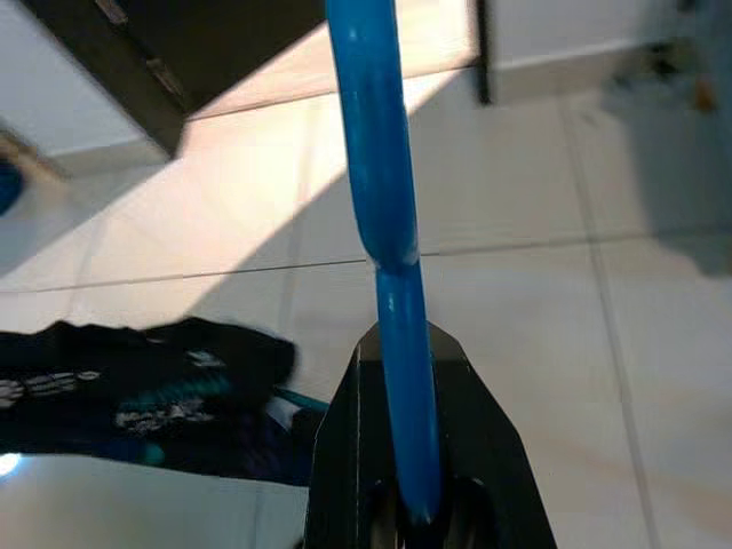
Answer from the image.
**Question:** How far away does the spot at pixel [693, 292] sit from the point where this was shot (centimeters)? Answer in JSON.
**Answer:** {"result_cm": 74.2}

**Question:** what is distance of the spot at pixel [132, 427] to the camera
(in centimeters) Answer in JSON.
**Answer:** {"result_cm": 47.4}

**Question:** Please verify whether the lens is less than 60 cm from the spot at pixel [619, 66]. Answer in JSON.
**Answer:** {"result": false}

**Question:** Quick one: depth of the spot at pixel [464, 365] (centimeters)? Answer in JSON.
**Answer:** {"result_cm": 8.2}

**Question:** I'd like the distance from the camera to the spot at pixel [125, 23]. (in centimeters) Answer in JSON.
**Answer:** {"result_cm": 103.8}

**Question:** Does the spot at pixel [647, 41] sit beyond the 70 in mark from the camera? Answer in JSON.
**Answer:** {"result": false}

